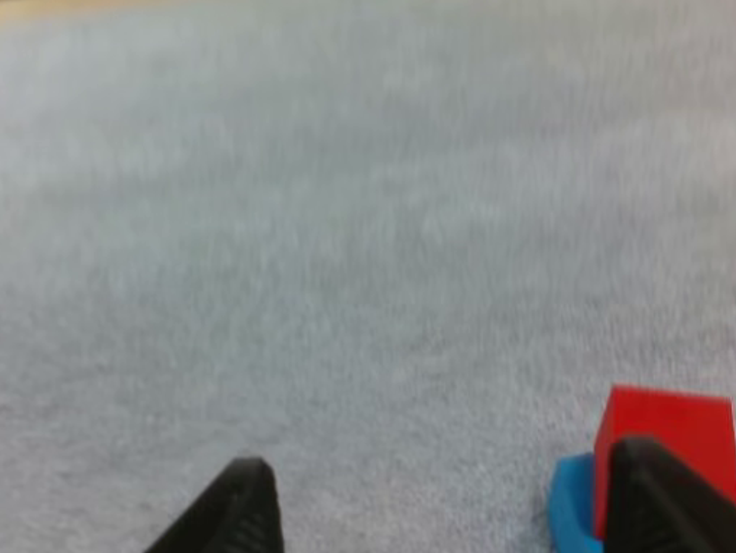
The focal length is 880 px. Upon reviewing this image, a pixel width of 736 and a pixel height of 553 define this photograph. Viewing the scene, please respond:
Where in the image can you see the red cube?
(668, 442)

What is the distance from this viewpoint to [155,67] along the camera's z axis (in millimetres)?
573

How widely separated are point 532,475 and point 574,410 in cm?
3.6

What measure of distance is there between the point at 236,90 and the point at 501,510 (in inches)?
12.76

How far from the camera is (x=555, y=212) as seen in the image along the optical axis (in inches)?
17.46

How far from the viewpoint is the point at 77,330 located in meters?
0.427

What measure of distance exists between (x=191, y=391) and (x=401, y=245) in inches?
4.94

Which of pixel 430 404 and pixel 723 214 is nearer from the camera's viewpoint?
pixel 430 404

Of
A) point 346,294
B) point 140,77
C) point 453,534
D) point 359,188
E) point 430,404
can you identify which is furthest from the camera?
point 140,77

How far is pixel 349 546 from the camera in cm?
33.0

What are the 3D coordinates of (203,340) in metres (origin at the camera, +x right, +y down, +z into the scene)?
(-0.077, 0.030, 0.412)

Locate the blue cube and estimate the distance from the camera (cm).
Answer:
(576, 518), 28.8 cm

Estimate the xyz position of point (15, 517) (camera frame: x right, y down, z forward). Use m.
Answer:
(-0.142, 0.097, 0.360)

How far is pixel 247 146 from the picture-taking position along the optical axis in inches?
20.06

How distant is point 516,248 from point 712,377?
0.112 metres

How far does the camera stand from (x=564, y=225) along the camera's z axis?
0.436 meters

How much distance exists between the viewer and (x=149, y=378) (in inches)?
15.78

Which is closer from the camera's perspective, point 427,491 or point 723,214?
point 427,491

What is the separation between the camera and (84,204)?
1.609ft
